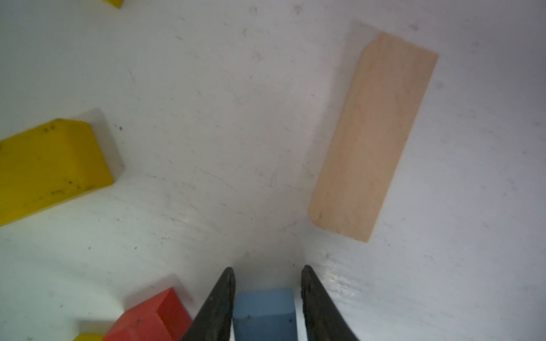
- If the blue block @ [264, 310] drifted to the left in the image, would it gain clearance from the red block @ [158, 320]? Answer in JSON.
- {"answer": "no"}
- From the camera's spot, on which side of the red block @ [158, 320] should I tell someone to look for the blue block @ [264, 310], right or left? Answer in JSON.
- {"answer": "right"}
